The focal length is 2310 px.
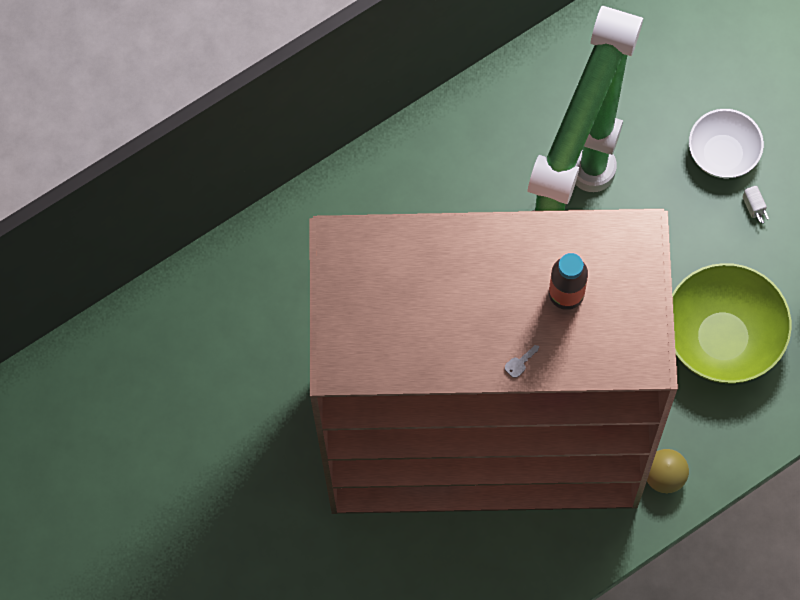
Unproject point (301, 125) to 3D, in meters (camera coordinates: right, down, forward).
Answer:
(-0.150, -0.265, 3.514)

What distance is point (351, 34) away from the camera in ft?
10.970

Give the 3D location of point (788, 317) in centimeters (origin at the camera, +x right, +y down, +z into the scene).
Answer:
(59.1, 2.7, 351.2)

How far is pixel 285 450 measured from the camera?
11.576 feet

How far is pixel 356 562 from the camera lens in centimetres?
347.0

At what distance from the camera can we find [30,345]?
3590mm

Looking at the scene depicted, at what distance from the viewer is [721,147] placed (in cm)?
367.6

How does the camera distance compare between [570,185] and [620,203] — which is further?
[620,203]

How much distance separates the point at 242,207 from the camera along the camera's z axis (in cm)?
364.7

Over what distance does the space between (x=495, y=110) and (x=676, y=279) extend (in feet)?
1.318

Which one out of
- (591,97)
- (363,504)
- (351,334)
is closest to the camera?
(351,334)

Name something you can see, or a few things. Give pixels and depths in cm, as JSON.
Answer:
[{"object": "ball", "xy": [668, 471], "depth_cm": 344.0}, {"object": "bowl", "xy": [729, 323], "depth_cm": 357.9}]

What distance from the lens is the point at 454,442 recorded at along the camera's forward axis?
3203 mm

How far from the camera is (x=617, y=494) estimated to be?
3.489m

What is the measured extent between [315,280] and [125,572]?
737 millimetres

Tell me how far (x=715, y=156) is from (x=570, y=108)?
0.511 metres

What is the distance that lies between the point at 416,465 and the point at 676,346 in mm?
470

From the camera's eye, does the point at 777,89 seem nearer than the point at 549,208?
No
